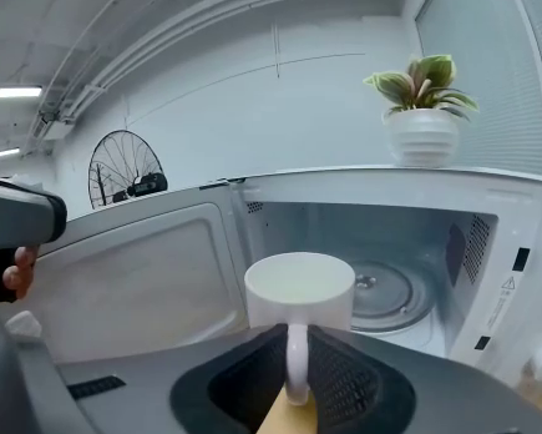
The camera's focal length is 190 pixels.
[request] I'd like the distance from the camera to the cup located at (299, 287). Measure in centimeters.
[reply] 11.6
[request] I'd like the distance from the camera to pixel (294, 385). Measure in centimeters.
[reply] 9.1
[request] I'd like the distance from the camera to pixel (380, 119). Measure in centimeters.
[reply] 145.5
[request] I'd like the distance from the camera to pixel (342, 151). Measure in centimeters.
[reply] 165.0
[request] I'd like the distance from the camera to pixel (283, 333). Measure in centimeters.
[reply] 9.6
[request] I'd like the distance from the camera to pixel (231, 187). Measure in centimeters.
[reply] 24.9
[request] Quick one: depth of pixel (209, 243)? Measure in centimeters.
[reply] 24.1
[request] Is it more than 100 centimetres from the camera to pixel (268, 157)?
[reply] yes
